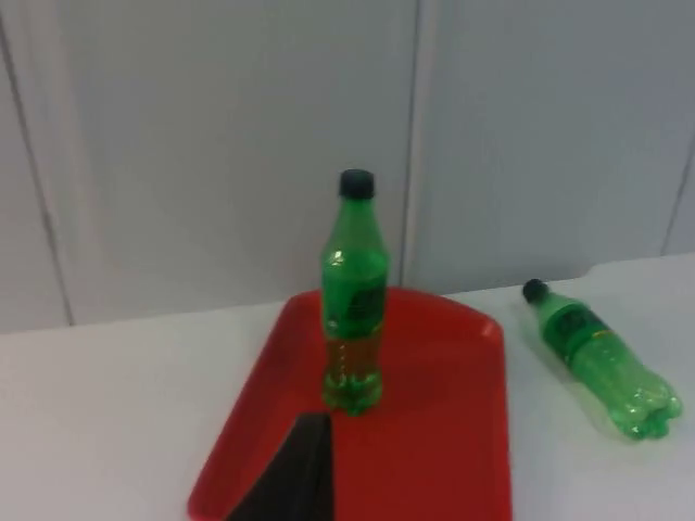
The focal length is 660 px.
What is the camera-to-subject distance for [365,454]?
59.8cm

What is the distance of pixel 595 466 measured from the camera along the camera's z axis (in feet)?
1.98

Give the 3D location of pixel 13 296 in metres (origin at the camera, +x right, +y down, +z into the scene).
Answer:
(-0.358, 0.026, 0.711)

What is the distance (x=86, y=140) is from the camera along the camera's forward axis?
644 millimetres

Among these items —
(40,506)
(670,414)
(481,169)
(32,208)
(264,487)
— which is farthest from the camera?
(481,169)

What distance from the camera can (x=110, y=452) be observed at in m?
0.59

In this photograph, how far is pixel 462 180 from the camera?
0.79 metres

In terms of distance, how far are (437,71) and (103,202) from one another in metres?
0.37

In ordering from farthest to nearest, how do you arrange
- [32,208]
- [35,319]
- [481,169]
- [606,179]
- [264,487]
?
[606,179] → [481,169] → [35,319] → [32,208] → [264,487]

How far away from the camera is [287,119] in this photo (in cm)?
69.0

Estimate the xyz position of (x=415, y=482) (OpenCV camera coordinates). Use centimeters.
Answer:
(5.4, 18.0, 57.2)

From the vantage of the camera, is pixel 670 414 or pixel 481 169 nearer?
pixel 670 414

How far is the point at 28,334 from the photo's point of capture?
0.74 m

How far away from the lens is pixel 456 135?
2.483 feet

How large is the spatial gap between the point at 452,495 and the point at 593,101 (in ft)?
1.60

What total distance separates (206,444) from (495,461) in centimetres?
25.9

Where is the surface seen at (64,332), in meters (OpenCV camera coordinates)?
(-0.317, 0.066, 0.741)

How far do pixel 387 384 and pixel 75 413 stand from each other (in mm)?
301

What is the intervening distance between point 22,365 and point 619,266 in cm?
75.9

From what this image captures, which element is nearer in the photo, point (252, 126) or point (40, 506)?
point (40, 506)

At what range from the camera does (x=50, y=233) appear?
685mm

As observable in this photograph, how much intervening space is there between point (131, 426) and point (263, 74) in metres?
0.36

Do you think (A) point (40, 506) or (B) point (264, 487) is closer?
(B) point (264, 487)
